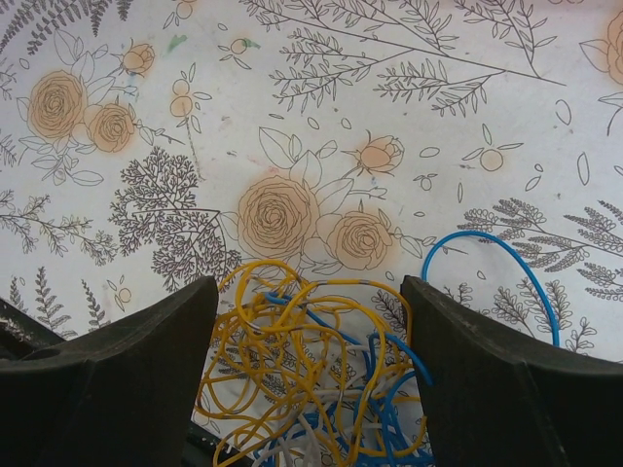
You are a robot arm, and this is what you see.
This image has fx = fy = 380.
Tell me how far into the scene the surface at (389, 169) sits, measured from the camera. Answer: 17.0 cm
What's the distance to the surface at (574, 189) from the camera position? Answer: 15.2 cm
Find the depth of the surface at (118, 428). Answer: 7.5 cm
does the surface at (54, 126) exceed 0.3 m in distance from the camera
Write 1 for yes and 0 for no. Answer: 0
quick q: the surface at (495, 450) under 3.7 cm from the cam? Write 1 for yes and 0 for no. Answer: 0
